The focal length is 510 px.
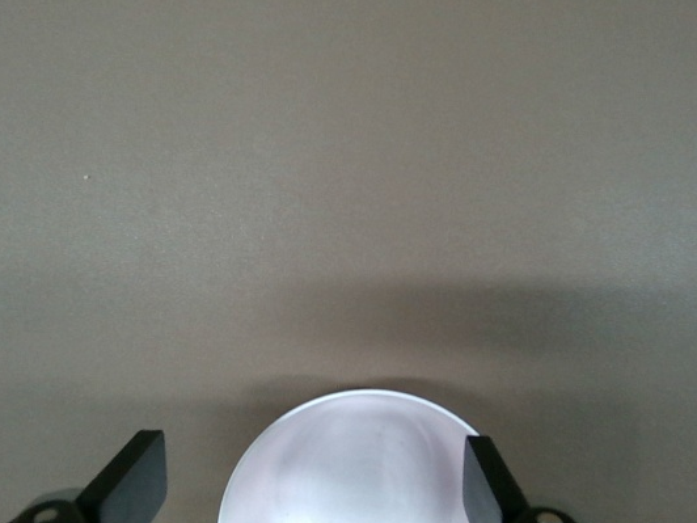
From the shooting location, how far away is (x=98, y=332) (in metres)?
0.238

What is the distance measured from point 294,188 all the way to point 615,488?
208 mm

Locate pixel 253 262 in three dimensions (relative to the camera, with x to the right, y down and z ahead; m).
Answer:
(-0.045, 0.001, 0.240)

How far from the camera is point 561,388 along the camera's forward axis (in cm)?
23.9

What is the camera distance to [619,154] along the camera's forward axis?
24.3cm

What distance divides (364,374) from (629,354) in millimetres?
126

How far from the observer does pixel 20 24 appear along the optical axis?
242 mm

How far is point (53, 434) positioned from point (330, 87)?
21.0 centimetres

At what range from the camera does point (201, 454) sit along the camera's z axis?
23.6cm

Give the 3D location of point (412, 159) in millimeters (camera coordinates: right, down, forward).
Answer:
(30, -48, 243)

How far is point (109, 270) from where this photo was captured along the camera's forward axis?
23.9 cm

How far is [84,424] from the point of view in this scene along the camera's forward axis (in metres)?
0.236

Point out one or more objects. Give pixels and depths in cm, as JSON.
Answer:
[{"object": "pink bowl", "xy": [343, 503], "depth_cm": 23.5}]

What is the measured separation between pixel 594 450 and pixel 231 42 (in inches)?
10.22

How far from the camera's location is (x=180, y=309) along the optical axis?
239mm
